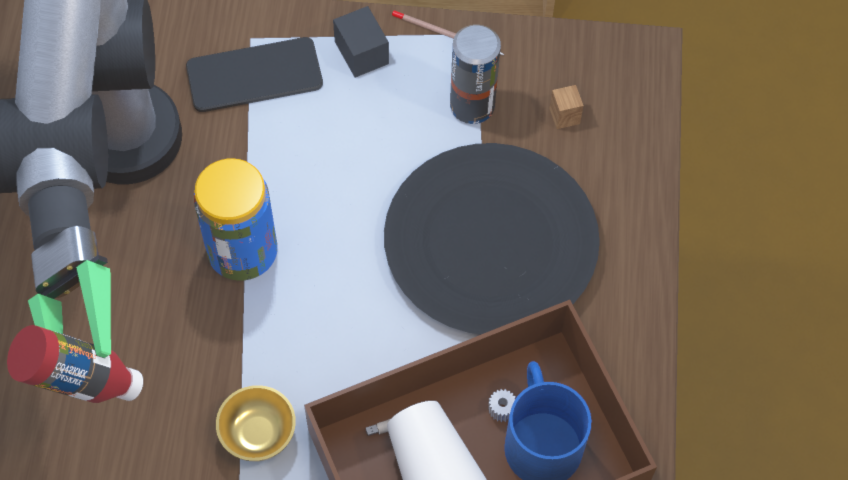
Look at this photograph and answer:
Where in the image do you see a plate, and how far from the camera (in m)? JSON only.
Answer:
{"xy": [490, 236], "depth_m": 1.735}

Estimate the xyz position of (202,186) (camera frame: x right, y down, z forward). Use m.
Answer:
(-0.229, -0.055, 1.597)

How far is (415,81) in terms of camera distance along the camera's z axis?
6.009 feet

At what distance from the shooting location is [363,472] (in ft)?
5.279

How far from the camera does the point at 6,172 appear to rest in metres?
1.525

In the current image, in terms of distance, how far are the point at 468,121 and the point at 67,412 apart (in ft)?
1.837

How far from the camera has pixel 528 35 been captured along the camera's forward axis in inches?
73.44

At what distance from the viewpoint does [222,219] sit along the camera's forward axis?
62.30 inches

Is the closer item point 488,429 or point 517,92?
point 488,429

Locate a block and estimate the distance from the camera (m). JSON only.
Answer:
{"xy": [566, 106], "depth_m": 1.773}

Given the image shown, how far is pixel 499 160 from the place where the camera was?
177.0cm

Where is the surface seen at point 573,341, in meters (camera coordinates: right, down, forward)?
(0.160, 0.109, 1.651)

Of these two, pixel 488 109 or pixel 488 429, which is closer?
pixel 488 429

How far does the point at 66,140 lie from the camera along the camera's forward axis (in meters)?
1.518

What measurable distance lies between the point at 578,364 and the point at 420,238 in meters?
0.227

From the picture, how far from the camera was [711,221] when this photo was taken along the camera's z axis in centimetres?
277.5

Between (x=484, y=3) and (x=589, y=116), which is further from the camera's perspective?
(x=484, y=3)

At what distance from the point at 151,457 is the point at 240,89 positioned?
45.5 centimetres

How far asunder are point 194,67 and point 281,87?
108 millimetres
